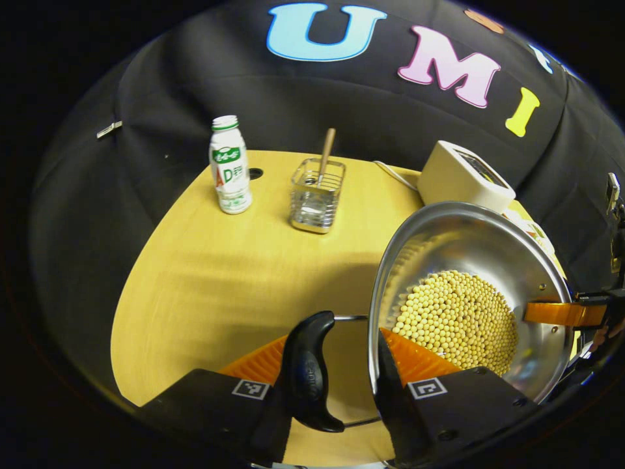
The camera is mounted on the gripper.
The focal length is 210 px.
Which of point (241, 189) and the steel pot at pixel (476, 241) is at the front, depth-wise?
The steel pot at pixel (476, 241) is nearer the lens.
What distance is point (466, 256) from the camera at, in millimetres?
Approximately 198 mm.
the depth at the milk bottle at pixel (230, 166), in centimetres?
The milk bottle at pixel (230, 166) sits about 31.1 cm away.
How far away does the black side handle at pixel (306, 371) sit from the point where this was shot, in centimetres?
Close to 8.1 cm.
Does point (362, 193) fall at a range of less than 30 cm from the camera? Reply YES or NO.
NO.
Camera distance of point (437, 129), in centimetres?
It's about 54.5 cm away.
